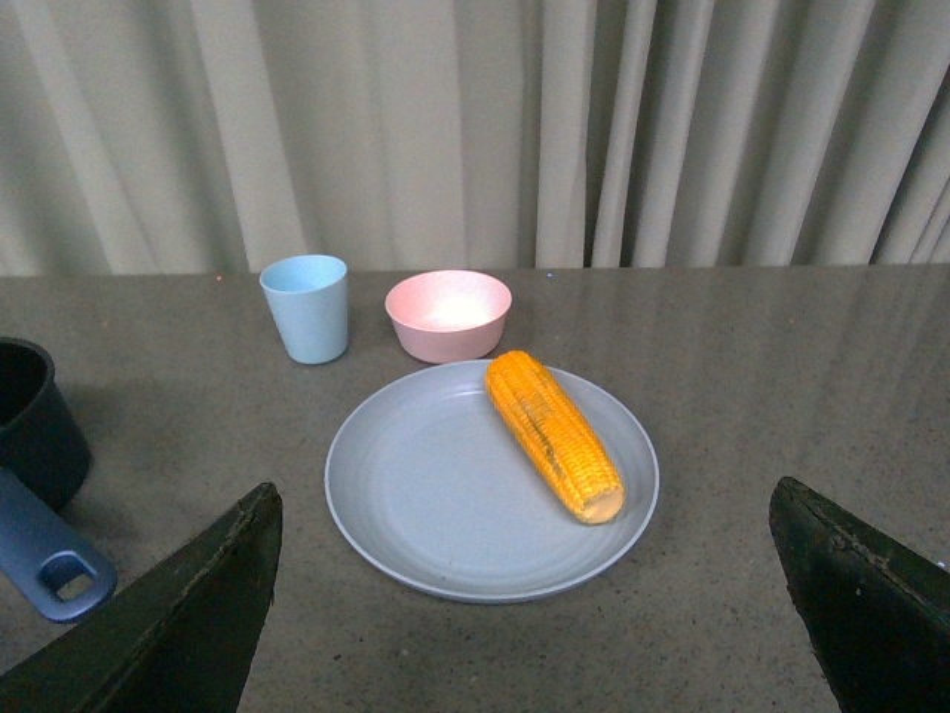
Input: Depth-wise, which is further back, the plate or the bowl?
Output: bowl
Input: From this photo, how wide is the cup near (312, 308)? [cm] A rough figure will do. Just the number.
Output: 7
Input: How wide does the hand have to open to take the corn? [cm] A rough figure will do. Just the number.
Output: 5
